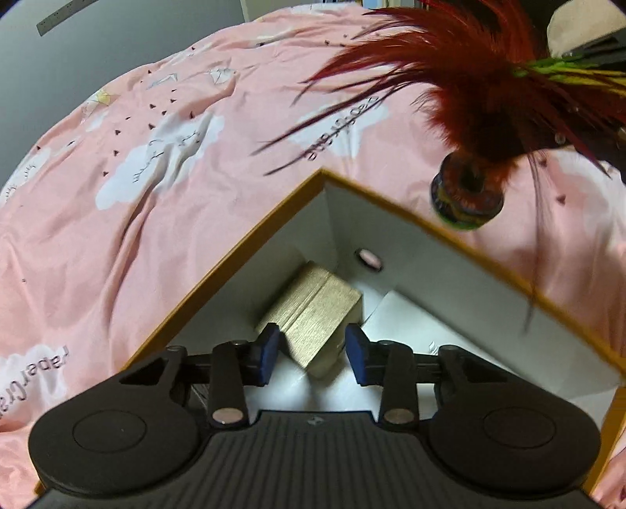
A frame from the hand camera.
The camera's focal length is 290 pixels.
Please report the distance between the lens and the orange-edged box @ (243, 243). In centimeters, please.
It's about 13.4 cm away.
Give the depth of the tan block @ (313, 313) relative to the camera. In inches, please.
Roughly 6.8 in.
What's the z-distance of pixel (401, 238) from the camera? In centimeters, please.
Roughly 15.0 cm.
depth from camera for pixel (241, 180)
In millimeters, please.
317 mm, roughly.
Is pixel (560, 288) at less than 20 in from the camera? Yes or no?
Yes.
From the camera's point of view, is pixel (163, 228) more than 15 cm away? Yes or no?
Yes.
